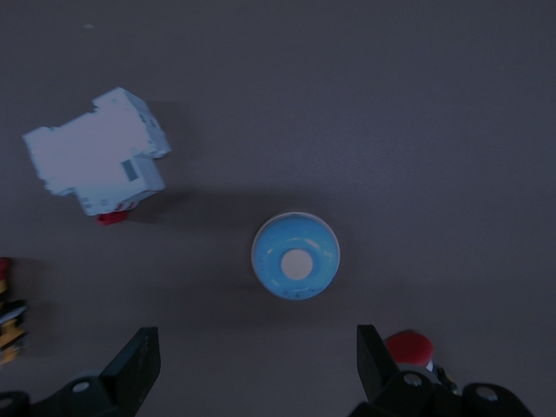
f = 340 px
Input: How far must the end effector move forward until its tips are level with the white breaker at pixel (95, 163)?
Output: 6.5 centimetres
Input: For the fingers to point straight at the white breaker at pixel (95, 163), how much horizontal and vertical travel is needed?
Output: Left: 10.8 centimetres, up: 8.3 centimetres
